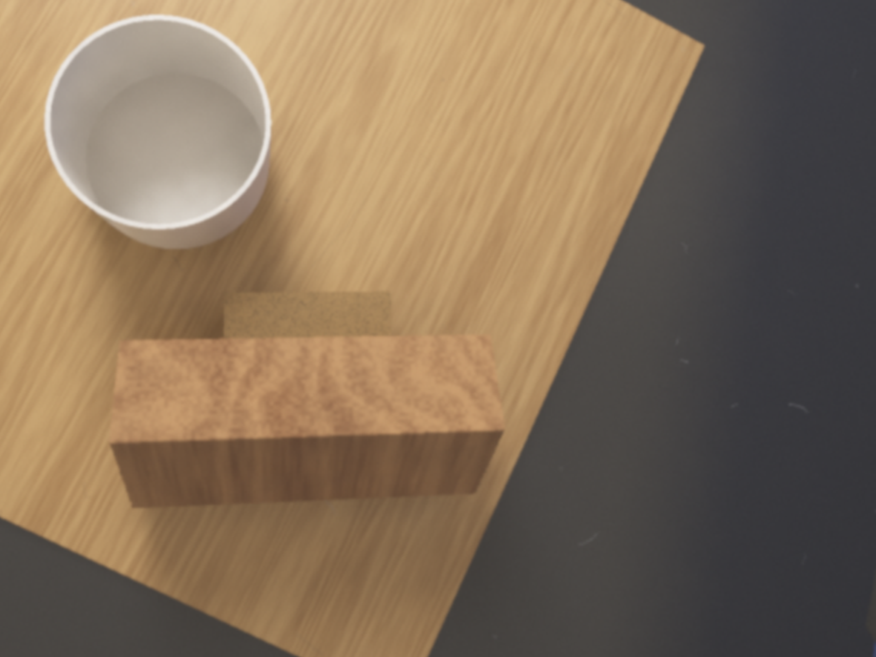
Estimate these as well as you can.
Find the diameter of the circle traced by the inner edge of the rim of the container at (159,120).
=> Roughly 9.5 cm.
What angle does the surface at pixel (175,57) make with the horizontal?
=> Roughly 89 deg.
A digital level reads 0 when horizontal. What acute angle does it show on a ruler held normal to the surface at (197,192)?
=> Roughly 90 deg.
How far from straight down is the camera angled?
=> Roughly 10 deg.
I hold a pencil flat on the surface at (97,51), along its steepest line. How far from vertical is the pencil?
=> Roughly 0 deg.
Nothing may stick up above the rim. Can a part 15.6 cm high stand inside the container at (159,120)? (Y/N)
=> N.
